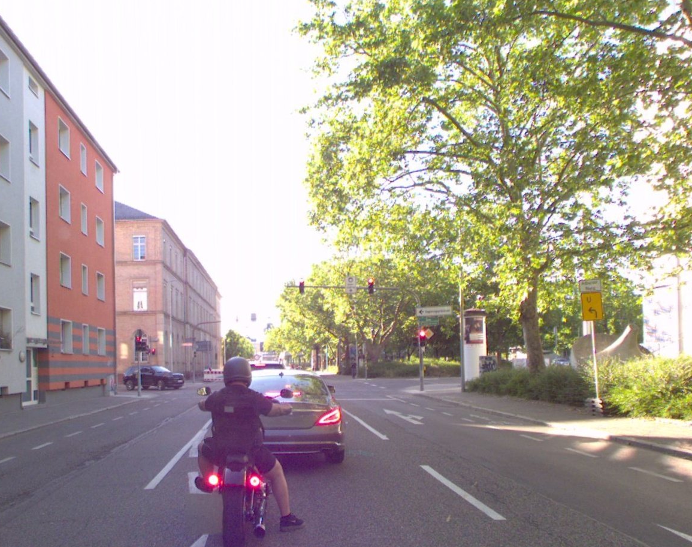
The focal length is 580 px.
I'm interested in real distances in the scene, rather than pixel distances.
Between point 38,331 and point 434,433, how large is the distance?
15.2 m

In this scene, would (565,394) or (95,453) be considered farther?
(565,394)

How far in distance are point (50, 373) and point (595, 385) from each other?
1845cm

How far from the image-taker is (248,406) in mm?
4696

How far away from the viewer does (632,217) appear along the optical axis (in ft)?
64.3

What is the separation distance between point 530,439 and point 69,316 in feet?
62.7

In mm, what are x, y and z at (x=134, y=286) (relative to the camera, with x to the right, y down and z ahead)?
(-17952, 1079, 47185)

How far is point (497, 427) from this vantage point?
550 inches

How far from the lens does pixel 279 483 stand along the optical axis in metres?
5.23

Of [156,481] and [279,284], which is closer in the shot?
[156,481]

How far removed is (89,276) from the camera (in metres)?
26.2

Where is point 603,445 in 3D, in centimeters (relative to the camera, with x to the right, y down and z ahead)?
(458, 314, 1102)

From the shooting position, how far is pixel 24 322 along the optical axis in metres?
18.6

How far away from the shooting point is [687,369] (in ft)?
48.7

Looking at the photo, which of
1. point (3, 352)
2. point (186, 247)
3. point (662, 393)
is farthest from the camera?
point (186, 247)

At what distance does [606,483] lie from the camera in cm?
750

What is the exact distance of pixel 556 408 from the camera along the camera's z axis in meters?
17.6

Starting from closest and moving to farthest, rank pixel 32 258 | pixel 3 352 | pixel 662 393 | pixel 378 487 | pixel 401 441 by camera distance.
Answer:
pixel 378 487
pixel 401 441
pixel 662 393
pixel 3 352
pixel 32 258

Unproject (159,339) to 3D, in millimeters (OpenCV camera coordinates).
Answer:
(-15711, 5325, 46378)

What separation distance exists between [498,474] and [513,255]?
15.0m

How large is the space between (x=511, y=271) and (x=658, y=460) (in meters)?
11.2

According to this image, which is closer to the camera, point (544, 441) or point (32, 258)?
point (544, 441)

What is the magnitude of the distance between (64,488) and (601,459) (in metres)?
8.00
